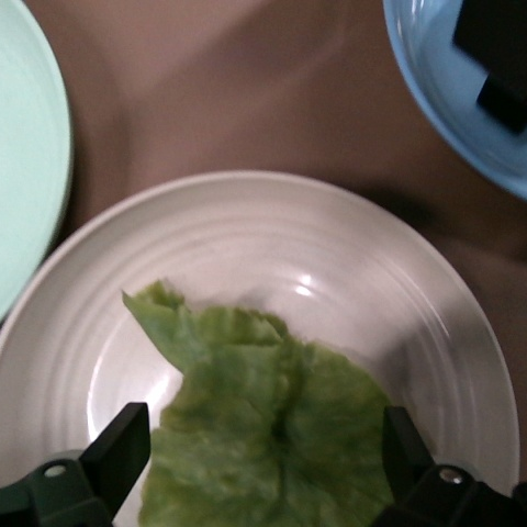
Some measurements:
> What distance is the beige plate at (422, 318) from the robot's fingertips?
7.4 cm
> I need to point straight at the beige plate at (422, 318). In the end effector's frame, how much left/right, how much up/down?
right: 6.1 cm, up: 4.2 cm
